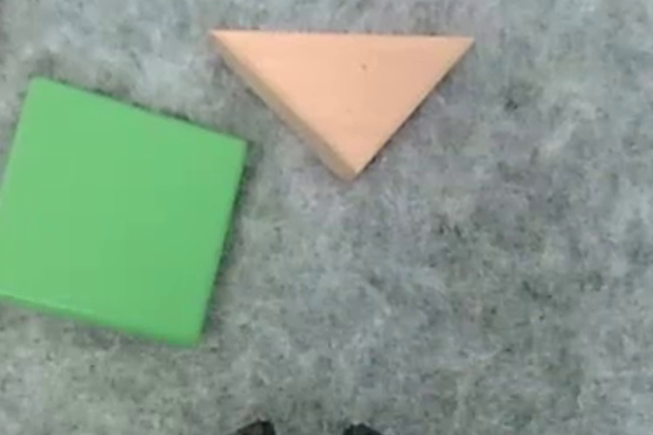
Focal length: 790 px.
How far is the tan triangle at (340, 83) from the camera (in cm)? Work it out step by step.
Physical span ≈ 2.3 cm
Opposite edges: (338, 175), (342, 34)
Span in pixels = √((342 − 338)² + (175 − 34)²) = 141 px
Depth = focal length × physical span ÷ span in pixels = 790 × 2.3 ÷ 141 = 12.9 cm
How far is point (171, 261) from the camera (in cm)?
12.2
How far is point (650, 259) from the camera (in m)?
0.155
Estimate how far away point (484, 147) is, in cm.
14.6
